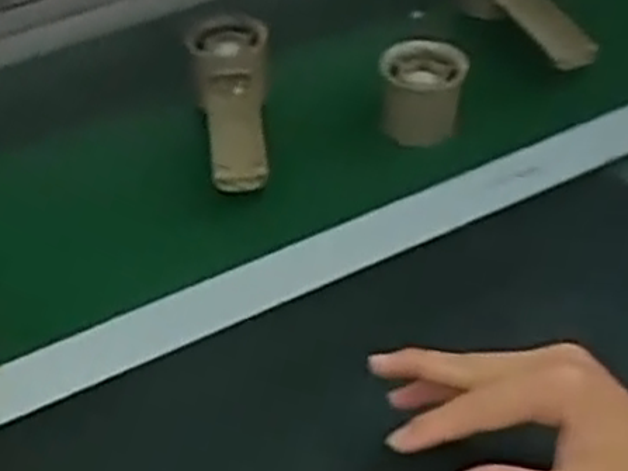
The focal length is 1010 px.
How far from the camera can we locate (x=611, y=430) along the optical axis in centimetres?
43.3

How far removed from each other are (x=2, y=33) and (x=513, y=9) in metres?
0.434

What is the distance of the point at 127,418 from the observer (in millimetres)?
543

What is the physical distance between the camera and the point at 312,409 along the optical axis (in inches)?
21.58

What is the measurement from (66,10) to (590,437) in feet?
2.064

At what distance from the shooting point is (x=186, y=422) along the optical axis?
0.543m

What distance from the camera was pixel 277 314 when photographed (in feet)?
1.942

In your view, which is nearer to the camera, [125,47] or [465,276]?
[465,276]

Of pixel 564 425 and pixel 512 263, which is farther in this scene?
pixel 512 263

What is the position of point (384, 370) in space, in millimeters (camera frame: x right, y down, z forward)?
(33, 64, 481)

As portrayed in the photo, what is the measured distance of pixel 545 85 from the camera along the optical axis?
2.491 ft

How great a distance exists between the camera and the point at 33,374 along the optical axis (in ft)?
1.831

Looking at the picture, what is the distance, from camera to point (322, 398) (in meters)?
0.551

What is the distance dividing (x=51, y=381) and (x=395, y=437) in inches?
8.18

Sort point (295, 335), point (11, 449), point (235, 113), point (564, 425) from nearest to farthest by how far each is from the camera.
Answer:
point (564, 425)
point (11, 449)
point (295, 335)
point (235, 113)

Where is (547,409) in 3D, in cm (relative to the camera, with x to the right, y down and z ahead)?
(9.9, 7.4, 44.0)

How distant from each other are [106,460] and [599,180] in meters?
0.371

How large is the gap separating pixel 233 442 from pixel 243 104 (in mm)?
256

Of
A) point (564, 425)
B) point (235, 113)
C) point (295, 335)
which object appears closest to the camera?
point (564, 425)

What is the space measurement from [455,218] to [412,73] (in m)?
0.110

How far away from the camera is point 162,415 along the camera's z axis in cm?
54.9

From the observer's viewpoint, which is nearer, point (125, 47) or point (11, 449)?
point (11, 449)

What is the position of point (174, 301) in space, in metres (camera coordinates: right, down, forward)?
(-0.081, 0.039, 0.588)
